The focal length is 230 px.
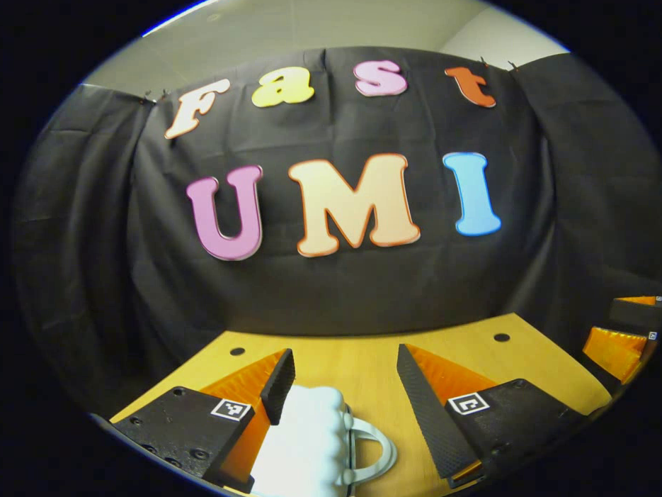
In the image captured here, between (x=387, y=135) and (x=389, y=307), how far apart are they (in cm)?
59.5

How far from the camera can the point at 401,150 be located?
589mm

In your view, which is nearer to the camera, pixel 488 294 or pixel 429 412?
pixel 429 412

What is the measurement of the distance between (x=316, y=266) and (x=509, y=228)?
65.8 centimetres

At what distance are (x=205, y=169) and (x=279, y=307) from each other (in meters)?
0.58

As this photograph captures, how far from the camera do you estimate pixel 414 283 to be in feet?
2.10

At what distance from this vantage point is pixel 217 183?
0.64 m

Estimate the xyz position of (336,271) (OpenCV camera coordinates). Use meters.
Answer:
(0.016, 0.077, 0.655)

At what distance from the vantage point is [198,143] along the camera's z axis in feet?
2.08

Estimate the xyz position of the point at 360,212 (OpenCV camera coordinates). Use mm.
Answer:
(80, -115, 620)

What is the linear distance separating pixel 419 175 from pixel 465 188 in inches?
6.14

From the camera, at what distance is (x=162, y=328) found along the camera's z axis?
0.75 meters

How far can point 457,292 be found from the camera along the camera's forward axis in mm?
632

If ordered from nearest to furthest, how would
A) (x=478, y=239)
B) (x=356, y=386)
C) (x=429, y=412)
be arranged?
(x=429, y=412), (x=356, y=386), (x=478, y=239)

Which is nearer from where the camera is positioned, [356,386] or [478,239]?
[356,386]

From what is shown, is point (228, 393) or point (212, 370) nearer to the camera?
point (228, 393)

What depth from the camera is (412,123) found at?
0.57m

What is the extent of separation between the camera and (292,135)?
1.996 feet

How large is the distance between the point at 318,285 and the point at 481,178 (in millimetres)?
646

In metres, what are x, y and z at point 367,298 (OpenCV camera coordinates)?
(0.110, 0.170, 0.662)

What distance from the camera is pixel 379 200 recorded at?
24.08 inches

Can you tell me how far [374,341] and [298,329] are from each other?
25.6 centimetres

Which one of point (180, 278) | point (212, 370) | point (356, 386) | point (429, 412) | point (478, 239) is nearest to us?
point (429, 412)
